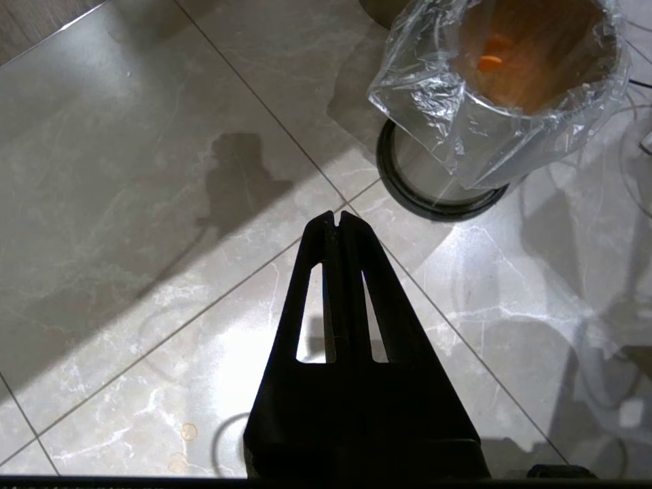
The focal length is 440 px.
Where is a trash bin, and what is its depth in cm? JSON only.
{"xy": [499, 83], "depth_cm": 65.6}
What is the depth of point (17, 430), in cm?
66.6
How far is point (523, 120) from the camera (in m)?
0.428
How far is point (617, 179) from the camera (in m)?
0.750
